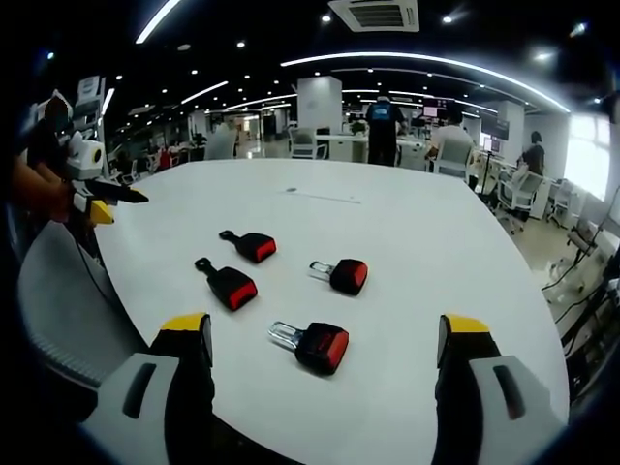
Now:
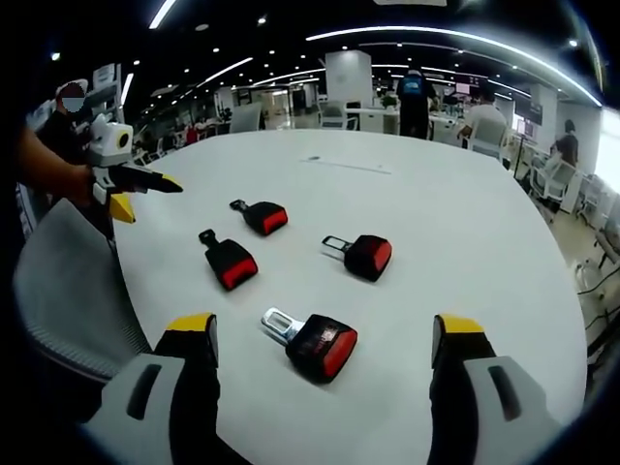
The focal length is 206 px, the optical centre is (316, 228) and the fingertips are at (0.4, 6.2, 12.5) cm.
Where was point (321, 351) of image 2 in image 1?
[323, 348]
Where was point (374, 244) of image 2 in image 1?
[353, 266]
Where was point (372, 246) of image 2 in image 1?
[351, 268]
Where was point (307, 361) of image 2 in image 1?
[314, 357]
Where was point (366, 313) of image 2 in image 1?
[354, 320]
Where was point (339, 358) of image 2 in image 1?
[338, 354]
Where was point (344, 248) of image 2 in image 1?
[328, 271]
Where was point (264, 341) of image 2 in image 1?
[273, 349]
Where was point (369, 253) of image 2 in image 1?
[350, 273]
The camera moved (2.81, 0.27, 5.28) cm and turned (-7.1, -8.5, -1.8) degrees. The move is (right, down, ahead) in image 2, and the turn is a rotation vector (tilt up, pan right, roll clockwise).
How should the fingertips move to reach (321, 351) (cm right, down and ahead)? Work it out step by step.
In image 1: (323, 348)
Lens distortion: too large to triangulate
Depth by eye: about 13.8 cm
Right of the camera: about 0.3 cm
Down from the camera: about 9.5 cm
Offset = (right, down, depth) - fingertips = (0.3, 9.5, 13.8) - (0.4, 6.2, 12.5) = (-0.1, 3.3, 1.3) cm
Is that point where the fingertips would close? no
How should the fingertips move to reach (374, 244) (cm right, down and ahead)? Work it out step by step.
In image 1: (353, 266)
Lens distortion: too large to triangulate
Depth by eye: about 24.2 cm
Right of the camera: about 7.0 cm
Down from the camera: about 2.0 cm
Offset = (right, down, depth) - fingertips = (7.0, 2.0, 24.2) - (0.4, 6.2, 12.5) = (6.6, -4.2, 11.7) cm
Is that point where the fingertips would close? no
